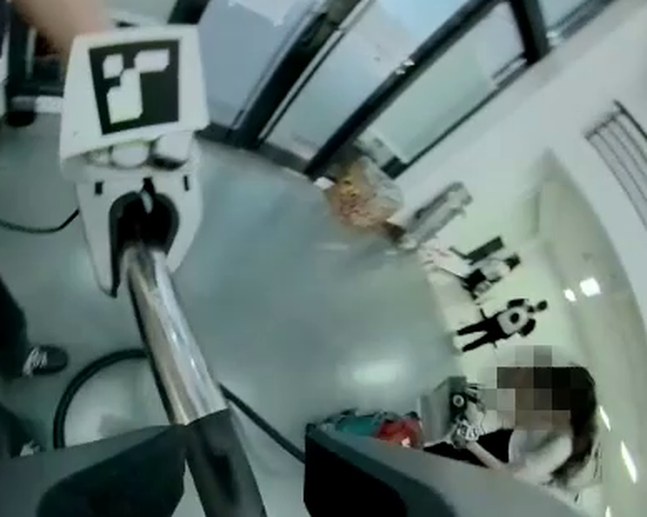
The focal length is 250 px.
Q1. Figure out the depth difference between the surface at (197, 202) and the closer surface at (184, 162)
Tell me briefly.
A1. The surface at (197, 202) sits 2.9 centimeters further back.

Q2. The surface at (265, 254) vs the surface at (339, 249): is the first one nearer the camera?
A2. yes

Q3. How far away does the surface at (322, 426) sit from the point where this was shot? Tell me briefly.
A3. Maybe 110.7 centimeters.

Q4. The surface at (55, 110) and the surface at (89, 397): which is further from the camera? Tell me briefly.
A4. The surface at (55, 110) is deeper.

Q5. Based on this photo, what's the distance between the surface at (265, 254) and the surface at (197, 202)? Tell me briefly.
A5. 143.3 centimeters

